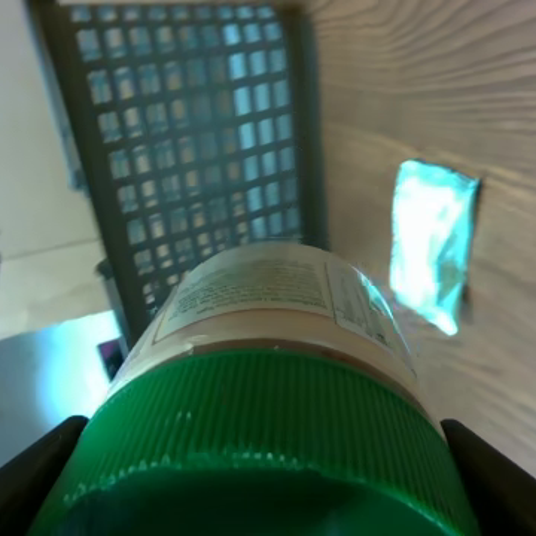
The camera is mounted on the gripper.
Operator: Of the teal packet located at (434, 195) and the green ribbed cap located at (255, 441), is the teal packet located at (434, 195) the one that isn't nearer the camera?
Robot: yes
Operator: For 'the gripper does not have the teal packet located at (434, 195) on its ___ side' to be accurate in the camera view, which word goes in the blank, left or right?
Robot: left
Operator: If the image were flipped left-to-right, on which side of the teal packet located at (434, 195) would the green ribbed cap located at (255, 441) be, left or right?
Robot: right
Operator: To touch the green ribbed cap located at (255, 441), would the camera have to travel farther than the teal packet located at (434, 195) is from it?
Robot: no
